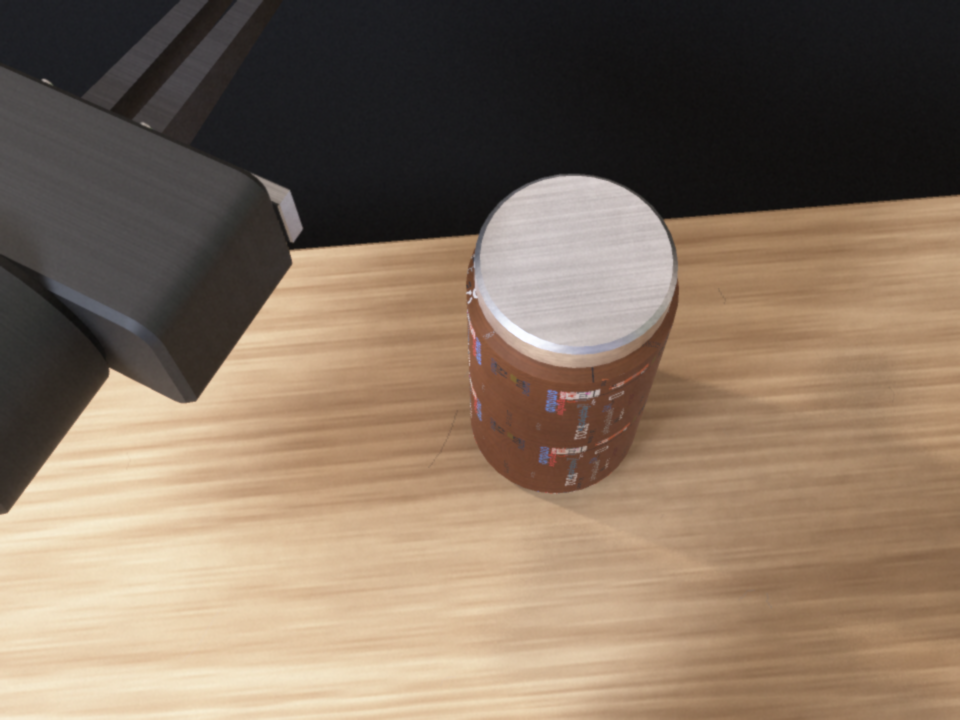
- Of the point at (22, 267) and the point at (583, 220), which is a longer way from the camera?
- the point at (583, 220)
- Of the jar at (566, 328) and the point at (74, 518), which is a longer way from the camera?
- the point at (74, 518)
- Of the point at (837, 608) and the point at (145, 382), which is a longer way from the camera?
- the point at (837, 608)
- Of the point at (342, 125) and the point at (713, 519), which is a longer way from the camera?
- the point at (342, 125)
